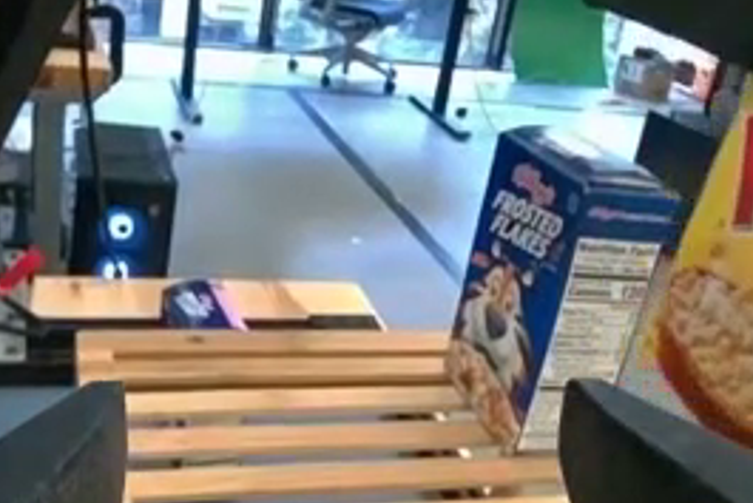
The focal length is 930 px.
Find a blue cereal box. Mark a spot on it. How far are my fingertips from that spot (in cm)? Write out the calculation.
Where the fingertips would meet: at (368, 432), depth: about 10.9 cm
Blue cereal box: at (578, 211), depth: about 34.8 cm
Ahead = object depth - fingertip depth = 34.8 - 10.9 = 23.9 cm
Right of the fingertips: about 10.2 cm
Down from the fingertips: about -4.2 cm
Straight-line distance = sqrt(ahead^2 + right^2 + down^2) = sqrt(23.9^2 + 10.2^2 + (-4.2)^2) = 26.3 cm
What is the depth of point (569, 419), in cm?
10.5
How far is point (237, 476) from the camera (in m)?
0.35
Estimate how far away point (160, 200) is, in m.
2.17
